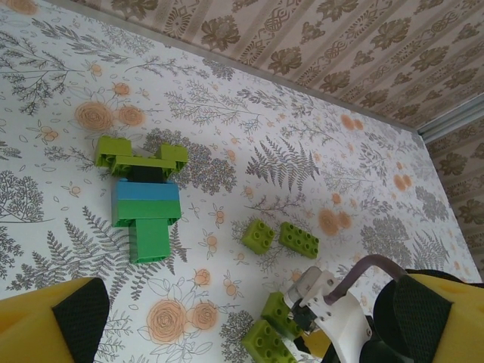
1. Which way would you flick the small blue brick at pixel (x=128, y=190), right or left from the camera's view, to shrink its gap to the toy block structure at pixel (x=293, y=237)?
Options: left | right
right
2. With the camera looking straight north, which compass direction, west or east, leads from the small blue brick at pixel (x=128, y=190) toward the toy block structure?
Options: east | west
east
